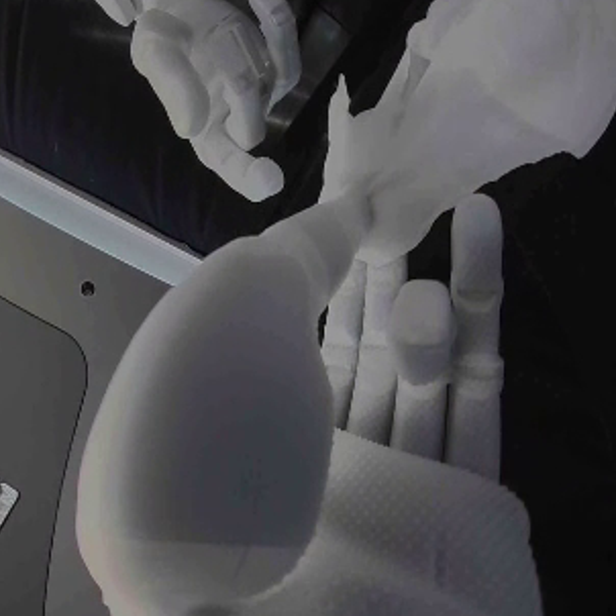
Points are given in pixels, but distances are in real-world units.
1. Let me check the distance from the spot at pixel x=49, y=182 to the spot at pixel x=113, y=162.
The spot at pixel x=49, y=182 and the spot at pixel x=113, y=162 sit about 43.8cm from each other.
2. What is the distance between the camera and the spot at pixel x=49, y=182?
The camera sees the spot at pixel x=49, y=182 at a depth of 103.9cm.
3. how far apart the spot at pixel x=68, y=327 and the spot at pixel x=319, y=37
In the real scene, the spot at pixel x=68, y=327 and the spot at pixel x=319, y=37 are separated by 144.8cm, point to point.
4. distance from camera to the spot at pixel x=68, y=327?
The distance from the camera to the spot at pixel x=68, y=327 is 95.3cm.
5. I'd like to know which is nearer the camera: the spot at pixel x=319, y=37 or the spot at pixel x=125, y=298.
In this photo, of the spot at pixel x=319, y=37 and the spot at pixel x=125, y=298, the one closer to the camera is the spot at pixel x=319, y=37.
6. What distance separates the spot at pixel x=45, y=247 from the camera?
From the viewpoint of this photo, the spot at pixel x=45, y=247 is 95.6cm away.
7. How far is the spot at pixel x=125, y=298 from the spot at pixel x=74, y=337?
The distance from the spot at pixel x=125, y=298 to the spot at pixel x=74, y=337 is 29.2cm.
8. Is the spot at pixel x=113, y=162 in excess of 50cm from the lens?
Yes
